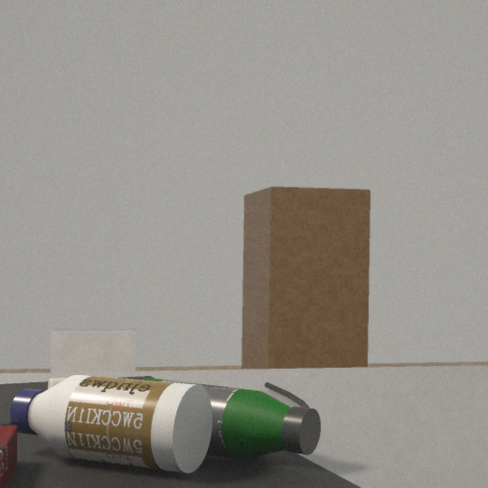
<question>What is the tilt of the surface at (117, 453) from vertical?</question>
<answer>33°</answer>
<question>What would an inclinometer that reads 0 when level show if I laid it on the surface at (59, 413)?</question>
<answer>75°</answer>
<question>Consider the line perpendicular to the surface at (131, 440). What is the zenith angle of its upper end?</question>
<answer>80°</answer>
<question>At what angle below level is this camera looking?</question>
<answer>0°</answer>
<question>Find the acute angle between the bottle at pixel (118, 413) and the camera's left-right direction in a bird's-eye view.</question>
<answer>24°</answer>
